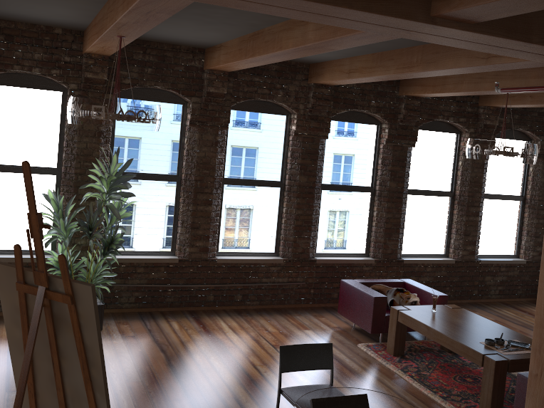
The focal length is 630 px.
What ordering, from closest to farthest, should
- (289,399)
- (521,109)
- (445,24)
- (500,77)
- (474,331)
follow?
1. (445,24)
2. (289,399)
3. (474,331)
4. (500,77)
5. (521,109)

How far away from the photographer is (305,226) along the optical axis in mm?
8865

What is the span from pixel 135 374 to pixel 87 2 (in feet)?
11.3

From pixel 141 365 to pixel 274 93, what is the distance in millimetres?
3892

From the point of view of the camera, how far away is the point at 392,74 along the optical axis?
6.55 m

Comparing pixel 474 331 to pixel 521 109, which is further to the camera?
pixel 521 109

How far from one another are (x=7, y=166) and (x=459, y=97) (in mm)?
6391

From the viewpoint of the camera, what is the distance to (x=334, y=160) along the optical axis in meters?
9.10

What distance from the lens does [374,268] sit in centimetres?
935

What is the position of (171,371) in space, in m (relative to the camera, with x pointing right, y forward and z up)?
(-0.98, 6.28, -1.62)

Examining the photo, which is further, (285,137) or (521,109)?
(521,109)

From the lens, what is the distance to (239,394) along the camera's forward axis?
5.87m

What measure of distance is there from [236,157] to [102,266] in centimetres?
223

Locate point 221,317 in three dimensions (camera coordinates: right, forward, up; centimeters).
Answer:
(-65, 820, -144)

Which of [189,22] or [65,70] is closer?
[189,22]

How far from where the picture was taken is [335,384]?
6257 millimetres

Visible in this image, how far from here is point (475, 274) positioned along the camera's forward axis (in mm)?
10066

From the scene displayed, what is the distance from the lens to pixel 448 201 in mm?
9902

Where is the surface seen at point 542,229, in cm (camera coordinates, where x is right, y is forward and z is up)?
(455, 1047, -43)

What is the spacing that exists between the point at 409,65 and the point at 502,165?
4.71m

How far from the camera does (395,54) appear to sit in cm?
650

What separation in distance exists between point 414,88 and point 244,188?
2.76 meters

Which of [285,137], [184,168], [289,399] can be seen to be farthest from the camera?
[285,137]
